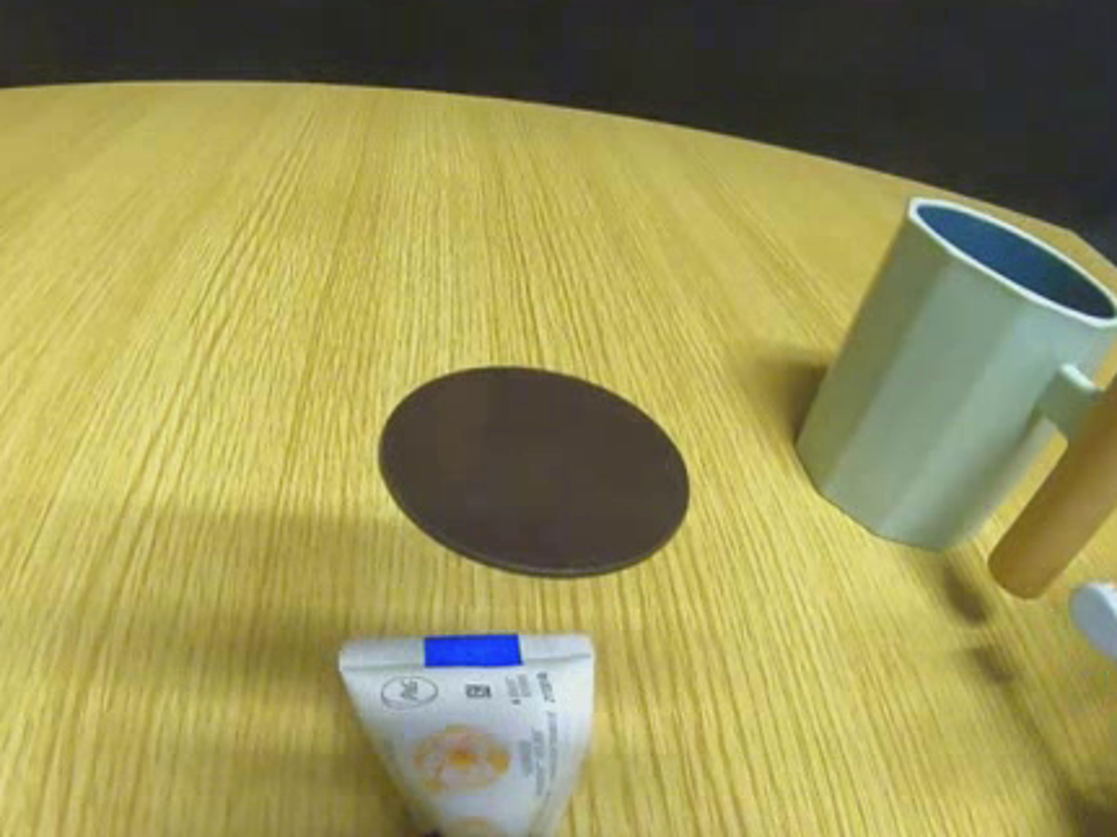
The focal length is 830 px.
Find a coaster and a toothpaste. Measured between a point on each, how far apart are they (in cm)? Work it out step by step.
Coaster: at (535, 470), depth: about 23.1 cm
Toothpaste: at (472, 739), depth: about 13.3 cm
Offset in the image plane: about 5.8 cm
Depth offset = 23.1 - 13.3 = 9.8 cm
Distance = sqrt(offset in the image plane^2 + depth offset^2) = sqrt(5.8^2 + 9.8^2) = 11.4 cm
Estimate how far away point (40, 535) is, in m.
0.19
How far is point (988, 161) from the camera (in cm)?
53.3
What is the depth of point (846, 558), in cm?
23.0
